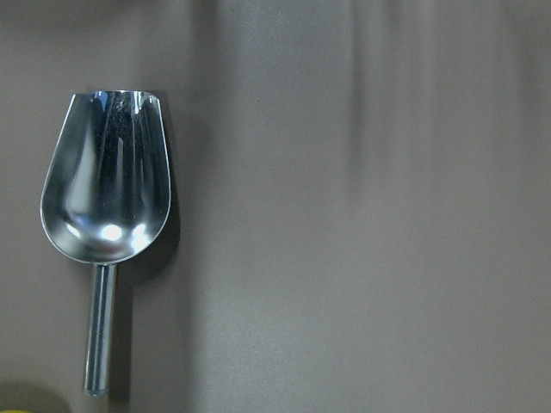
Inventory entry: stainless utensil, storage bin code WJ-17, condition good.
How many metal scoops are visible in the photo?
One metal scoop.
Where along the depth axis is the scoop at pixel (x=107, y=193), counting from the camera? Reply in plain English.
31.9 centimeters, roughly.
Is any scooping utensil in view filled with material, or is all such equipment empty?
The scooping equipment in view is empty.
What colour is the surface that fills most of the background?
The surface is grey.
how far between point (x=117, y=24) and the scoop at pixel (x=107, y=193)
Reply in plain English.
The distance is about 14.8 centimeters.
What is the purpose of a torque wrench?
A torque wrench is used to tighten fasteners to a specified torque.
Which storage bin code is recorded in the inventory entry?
The recorded storage bin code is WJ-17.
